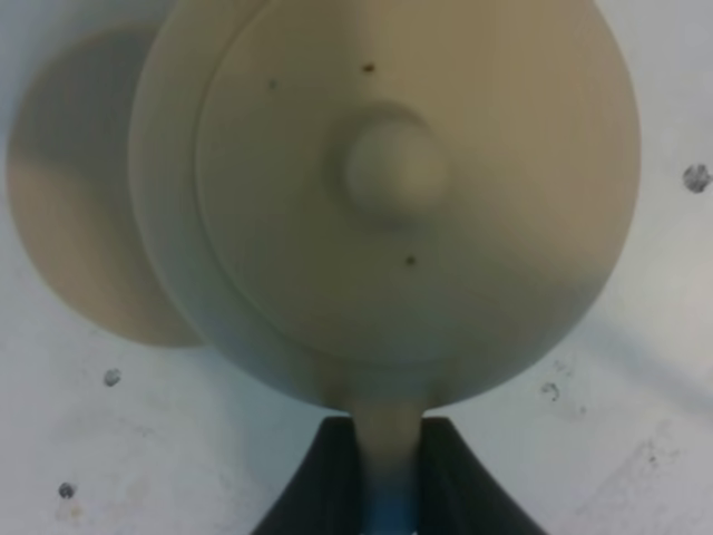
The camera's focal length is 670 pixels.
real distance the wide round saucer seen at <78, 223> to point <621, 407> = 7.8 inches
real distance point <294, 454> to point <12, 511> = 5.1 inches
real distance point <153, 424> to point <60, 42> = 5.6 inches
